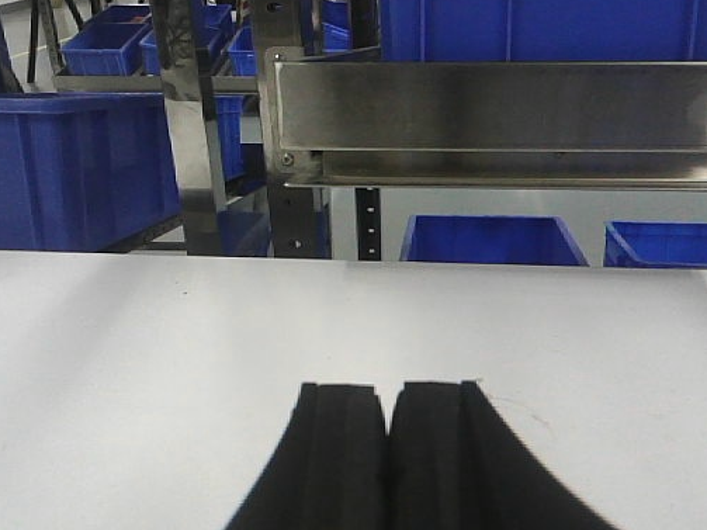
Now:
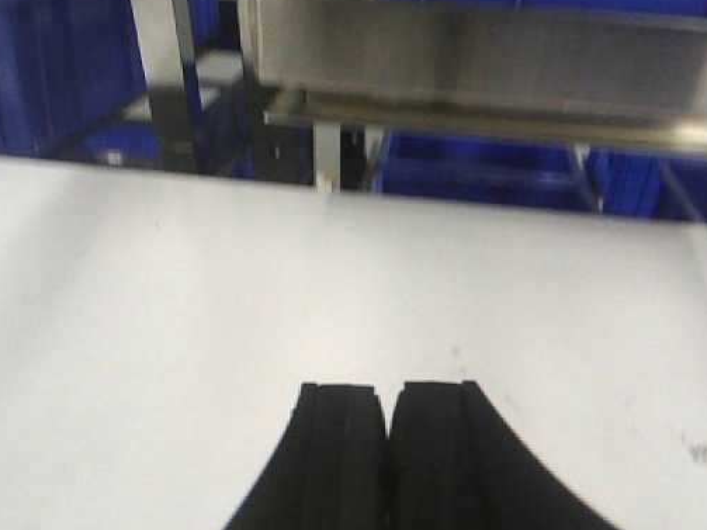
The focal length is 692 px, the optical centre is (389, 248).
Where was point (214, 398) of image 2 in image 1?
[239, 427]
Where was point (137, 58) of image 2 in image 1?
[169, 180]
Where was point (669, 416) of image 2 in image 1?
[703, 424]
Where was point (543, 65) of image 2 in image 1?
[537, 117]
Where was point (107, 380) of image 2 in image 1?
[133, 417]
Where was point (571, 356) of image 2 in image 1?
[595, 377]
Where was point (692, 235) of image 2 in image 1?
[703, 275]
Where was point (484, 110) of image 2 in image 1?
[487, 169]
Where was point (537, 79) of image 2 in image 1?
[533, 131]
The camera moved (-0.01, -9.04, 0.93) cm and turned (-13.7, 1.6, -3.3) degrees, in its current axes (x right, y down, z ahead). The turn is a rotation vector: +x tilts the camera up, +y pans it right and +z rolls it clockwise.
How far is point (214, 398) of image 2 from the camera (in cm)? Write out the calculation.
Match in image 1: (239, 427)
Lens distortion: small
Without the rotation = (239, 427) rotated by (13.7, -1.6, 3.3) degrees = (218, 249)
Disparity in y = 249 - 398 = -149 px
Pixels from centre = 249 - 248 = 1 px
Depth = (focal length × move down - pixels from centre × move ahead) / disparity = (692 × (-9.04) - 1 × 0.93) / (-149) = (-6255.68 - 0.93) / (-149) = -6256.61 / (-149) = 42.0 cm
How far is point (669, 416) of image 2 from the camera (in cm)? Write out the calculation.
Match in image 1: (703, 424)
Lens distortion: small
Without the rotation = (703, 424) rotated by (13.7, -1.6, 3.3) degrees = (664, 270)
Disparity in y = 270 - 416 = -146 px
Pixels from centre = 270 - 248 = 22 px
Depth = (focal length × move down - pixels from centre × move ahead) / disparity = (692 × (-9.04) - 22 × 0.93) / (-146) = (-6255.68 - 20.46) / (-146) = -6276.14 / (-146) = 43.0 cm
